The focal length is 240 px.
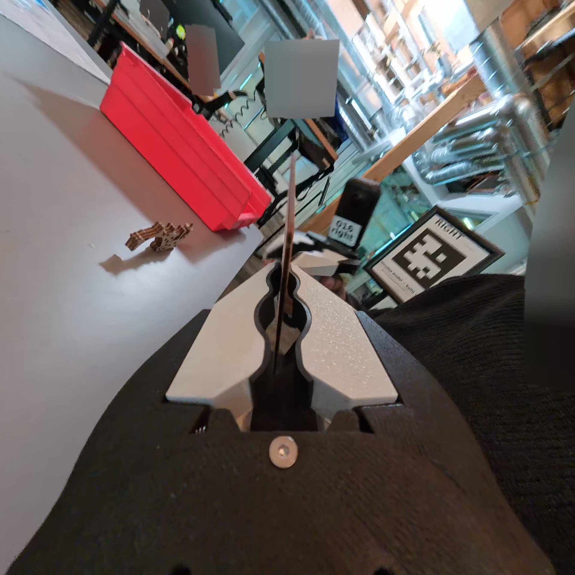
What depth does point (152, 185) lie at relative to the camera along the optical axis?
1.232 ft

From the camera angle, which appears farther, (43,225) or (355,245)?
(355,245)

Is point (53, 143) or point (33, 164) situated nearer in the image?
point (33, 164)

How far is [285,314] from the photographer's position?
1.054 ft

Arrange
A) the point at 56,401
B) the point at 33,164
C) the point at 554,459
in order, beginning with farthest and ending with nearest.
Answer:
the point at 33,164 > the point at 554,459 > the point at 56,401

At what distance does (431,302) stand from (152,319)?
1.164 feet

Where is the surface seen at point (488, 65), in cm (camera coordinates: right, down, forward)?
(164.7, -182.2, 198.2)

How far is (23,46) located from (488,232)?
3.546 m

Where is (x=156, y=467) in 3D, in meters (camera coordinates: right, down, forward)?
(-0.026, 0.036, 0.048)

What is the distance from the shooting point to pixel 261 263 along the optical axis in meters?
2.892

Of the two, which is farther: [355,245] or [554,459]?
[355,245]

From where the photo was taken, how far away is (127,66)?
1.196ft

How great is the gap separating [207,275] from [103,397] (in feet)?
0.662

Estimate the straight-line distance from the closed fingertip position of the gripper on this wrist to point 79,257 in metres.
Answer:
0.172

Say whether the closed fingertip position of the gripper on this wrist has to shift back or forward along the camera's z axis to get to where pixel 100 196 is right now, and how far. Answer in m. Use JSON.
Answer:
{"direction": "forward", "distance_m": 0.110}

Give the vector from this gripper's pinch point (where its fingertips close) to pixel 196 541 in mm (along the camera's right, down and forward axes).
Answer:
(-15, 56, -113)

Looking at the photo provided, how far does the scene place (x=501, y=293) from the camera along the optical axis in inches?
11.50

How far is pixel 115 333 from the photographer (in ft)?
0.580

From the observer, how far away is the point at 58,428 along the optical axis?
0.122 metres

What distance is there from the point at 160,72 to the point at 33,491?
371.4cm

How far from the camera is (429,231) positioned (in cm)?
78.8

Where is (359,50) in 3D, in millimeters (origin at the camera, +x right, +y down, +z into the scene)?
(1053, -3483, 3540)

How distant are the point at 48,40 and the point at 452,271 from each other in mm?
1039

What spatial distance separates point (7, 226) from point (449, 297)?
1.498 feet

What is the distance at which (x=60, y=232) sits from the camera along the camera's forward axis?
19.5cm

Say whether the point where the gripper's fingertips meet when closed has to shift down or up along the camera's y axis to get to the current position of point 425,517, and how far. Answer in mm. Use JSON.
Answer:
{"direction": "down", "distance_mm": 54}

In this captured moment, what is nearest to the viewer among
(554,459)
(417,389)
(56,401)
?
(417,389)
